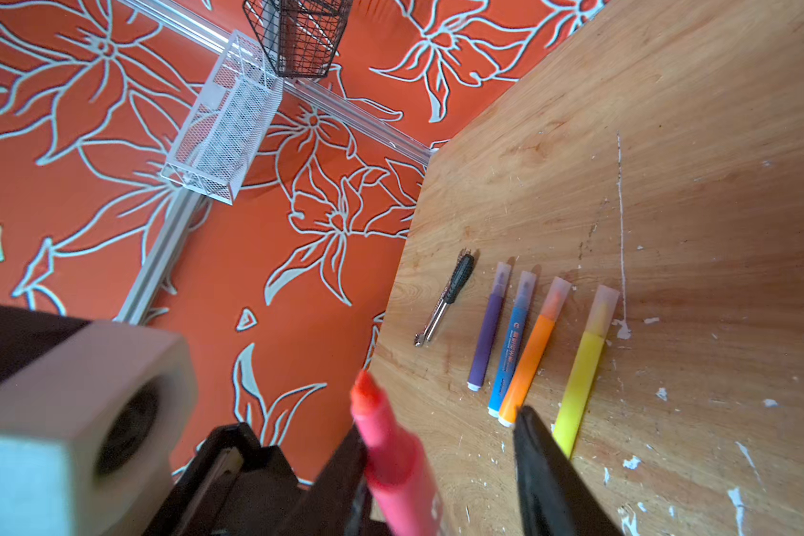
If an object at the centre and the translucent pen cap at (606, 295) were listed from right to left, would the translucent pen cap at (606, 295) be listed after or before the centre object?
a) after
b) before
b) before
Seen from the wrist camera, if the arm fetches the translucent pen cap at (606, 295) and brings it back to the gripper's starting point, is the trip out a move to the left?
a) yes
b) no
b) no
